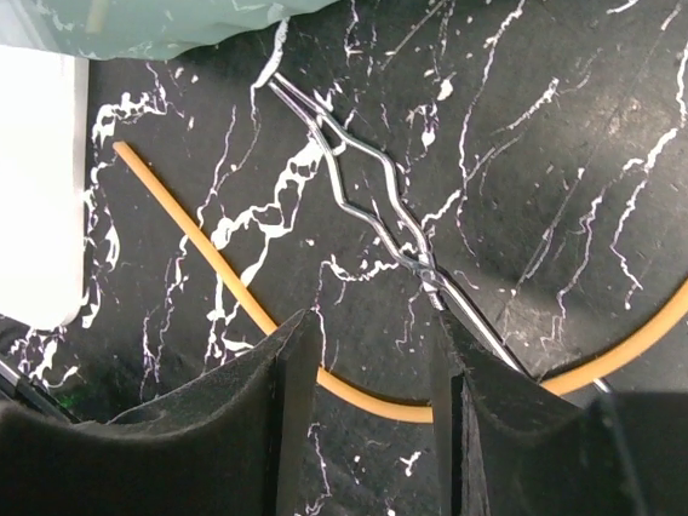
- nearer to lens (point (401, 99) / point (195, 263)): point (401, 99)
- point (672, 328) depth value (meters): 0.202
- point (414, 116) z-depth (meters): 0.240
